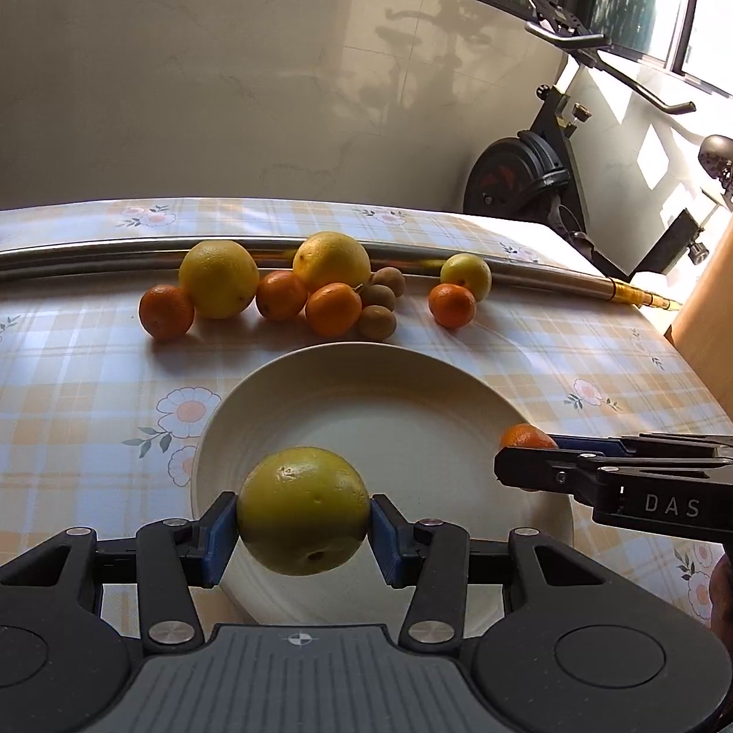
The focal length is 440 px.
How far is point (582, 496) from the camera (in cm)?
15.0
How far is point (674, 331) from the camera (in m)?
0.444
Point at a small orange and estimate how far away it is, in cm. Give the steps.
Position in the image: (333, 307)
Endpoints: (309, 326), (357, 294)
Apparent span = √((357 − 309)² + (326 − 294)²) = 58 px
True span ≈ 4.0 cm
Depth = focal length × true span ÷ apparent span = 440 × 4.0 ÷ 58 = 30.3 cm
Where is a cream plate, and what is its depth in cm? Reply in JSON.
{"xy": [415, 423], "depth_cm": 26.4}
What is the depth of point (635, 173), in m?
0.910
